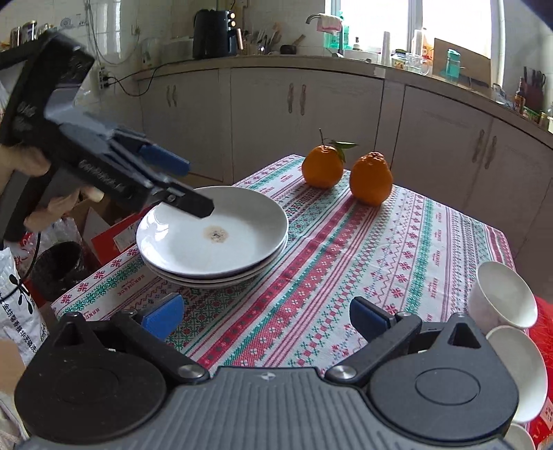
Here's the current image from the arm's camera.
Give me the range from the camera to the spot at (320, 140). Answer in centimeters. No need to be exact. 107 cm
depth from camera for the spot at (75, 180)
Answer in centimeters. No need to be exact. 16 cm
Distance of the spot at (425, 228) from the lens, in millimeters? 384 mm
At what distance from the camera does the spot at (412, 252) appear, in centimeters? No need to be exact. 33 cm
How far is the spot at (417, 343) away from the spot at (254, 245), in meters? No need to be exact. 0.25 m
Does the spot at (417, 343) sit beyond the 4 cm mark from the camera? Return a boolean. True
